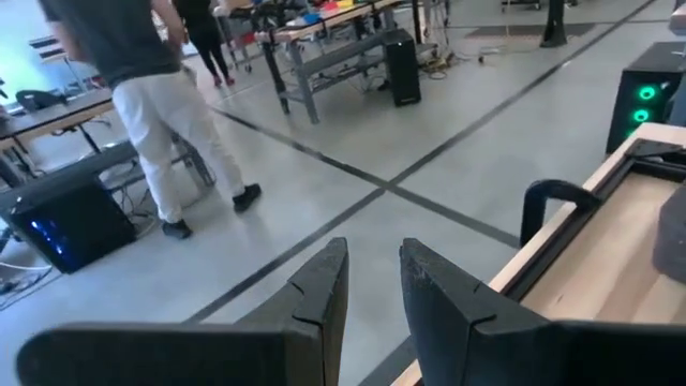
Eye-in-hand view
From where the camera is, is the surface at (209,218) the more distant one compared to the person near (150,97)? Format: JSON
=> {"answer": true}
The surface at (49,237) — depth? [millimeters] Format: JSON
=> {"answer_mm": 2190}
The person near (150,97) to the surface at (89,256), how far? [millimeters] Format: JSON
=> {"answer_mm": 1323}
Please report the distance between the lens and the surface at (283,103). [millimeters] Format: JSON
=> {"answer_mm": 3899}
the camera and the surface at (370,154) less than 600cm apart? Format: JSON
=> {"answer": true}
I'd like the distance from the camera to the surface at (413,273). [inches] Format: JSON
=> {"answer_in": 3.6}
